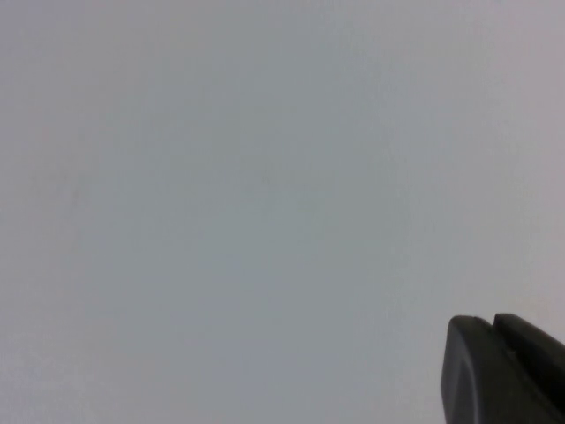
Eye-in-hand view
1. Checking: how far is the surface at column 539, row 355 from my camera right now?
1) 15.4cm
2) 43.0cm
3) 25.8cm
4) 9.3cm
4
